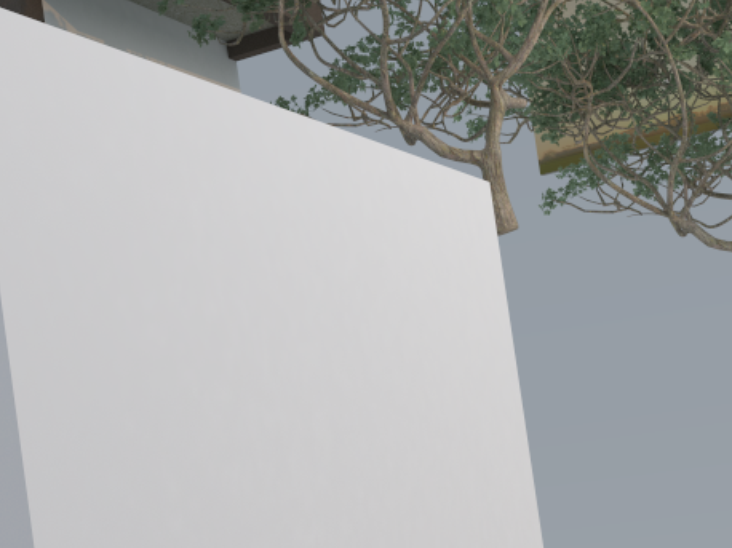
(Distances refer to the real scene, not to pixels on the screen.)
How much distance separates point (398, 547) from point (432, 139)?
441 cm

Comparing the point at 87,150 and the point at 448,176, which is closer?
the point at 87,150

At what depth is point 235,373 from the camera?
446 centimetres

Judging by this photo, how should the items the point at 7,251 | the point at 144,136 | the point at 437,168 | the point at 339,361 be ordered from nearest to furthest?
the point at 7,251
the point at 144,136
the point at 339,361
the point at 437,168

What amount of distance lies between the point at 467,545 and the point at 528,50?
4539 mm

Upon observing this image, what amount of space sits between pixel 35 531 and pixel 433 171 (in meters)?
3.60

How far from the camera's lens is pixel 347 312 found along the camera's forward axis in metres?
5.38

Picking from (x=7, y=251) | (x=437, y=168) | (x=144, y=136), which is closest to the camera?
(x=7, y=251)

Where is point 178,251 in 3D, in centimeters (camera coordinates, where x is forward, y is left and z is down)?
(427, 57, -7)

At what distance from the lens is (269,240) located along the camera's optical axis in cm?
487

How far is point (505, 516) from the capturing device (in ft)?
21.9

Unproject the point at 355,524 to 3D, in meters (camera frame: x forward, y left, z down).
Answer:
(5.10, 0.03, 0.91)

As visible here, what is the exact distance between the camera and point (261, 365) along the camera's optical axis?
463 cm

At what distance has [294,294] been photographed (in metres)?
4.98

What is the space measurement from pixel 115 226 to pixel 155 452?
25.6 inches

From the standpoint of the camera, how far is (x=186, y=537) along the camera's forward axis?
3990 mm

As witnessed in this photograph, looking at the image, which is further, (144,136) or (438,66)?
(438,66)

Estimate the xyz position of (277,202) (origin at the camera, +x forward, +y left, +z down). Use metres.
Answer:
(4.98, 0.31, -0.25)

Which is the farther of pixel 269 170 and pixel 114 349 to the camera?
pixel 269 170

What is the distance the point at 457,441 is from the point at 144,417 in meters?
2.58

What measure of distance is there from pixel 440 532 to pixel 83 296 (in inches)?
101

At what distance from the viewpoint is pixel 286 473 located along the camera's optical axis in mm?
4661

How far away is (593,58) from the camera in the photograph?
1422 cm
